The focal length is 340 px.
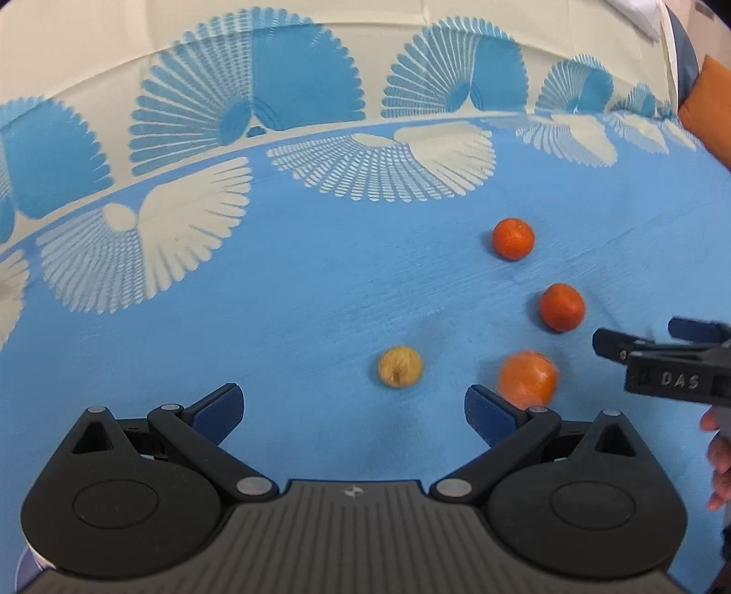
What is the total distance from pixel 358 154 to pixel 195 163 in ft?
0.596

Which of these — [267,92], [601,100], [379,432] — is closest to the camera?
[379,432]

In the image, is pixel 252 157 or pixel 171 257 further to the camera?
pixel 252 157

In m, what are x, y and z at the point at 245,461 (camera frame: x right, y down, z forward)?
(-0.067, 0.094, 0.181)

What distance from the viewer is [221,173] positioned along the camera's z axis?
324 millimetres

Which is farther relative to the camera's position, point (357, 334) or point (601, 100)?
point (601, 100)

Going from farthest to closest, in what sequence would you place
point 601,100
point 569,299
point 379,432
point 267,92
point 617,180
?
point 601,100 → point 617,180 → point 267,92 → point 569,299 → point 379,432

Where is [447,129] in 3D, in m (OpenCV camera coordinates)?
(0.117, -0.225, 0.386)

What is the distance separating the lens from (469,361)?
0.215 m

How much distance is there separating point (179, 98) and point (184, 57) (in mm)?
47

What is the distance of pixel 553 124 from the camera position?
1.387 feet

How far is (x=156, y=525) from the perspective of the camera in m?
0.042

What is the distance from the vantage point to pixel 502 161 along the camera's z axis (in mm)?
352

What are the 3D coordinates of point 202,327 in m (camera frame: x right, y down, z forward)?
(-0.114, 0.017, 0.233)

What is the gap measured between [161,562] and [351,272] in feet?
0.773

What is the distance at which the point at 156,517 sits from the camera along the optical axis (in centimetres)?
4.4

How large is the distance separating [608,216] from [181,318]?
444 mm

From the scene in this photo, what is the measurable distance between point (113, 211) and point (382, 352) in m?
0.321

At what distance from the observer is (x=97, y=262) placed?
267mm

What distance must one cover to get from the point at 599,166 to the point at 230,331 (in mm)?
507

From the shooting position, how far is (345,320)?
9.28 inches

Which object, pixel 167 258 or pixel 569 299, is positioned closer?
pixel 569 299

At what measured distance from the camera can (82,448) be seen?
6.4 centimetres
